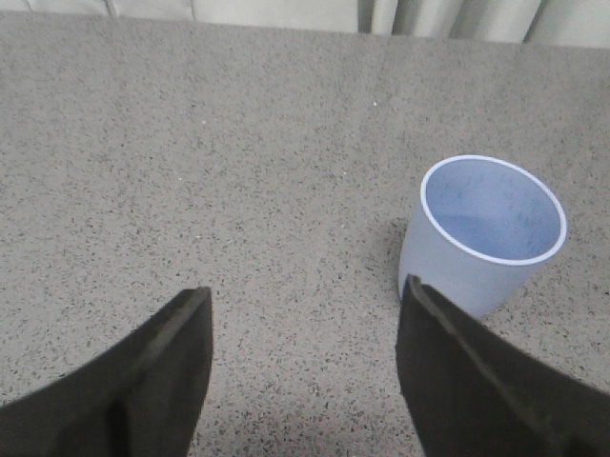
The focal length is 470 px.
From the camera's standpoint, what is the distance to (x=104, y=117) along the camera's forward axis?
0.431 meters

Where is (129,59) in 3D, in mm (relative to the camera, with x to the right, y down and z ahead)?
(-184, -155, 492)

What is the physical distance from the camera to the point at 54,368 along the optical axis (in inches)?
11.11

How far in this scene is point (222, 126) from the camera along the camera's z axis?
1.439 ft

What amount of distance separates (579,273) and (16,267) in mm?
412

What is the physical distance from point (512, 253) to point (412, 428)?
4.85 inches

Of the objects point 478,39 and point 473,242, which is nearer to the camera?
point 473,242

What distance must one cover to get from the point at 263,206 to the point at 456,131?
214 millimetres

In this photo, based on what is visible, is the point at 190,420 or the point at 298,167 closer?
the point at 190,420

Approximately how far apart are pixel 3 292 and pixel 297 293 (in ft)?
0.640

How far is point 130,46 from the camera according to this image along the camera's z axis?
20.02 inches

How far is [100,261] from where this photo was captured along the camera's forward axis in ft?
1.092

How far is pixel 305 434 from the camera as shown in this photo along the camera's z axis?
0.891ft

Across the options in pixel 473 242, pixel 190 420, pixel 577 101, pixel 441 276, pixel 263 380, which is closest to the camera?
pixel 190 420

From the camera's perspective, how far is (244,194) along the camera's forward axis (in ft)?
1.264

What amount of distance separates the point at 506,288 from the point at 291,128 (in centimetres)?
25.7

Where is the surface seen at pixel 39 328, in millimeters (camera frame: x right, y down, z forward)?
(-168, 77, 297)

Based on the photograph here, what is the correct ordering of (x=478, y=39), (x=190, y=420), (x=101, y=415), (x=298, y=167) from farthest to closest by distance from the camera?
(x=478, y=39) → (x=298, y=167) → (x=190, y=420) → (x=101, y=415)

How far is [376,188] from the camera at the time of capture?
1.324 feet

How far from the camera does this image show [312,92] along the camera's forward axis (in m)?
0.483

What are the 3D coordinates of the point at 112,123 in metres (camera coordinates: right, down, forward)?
(-0.175, -0.076, 0.427)

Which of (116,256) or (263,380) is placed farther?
(116,256)
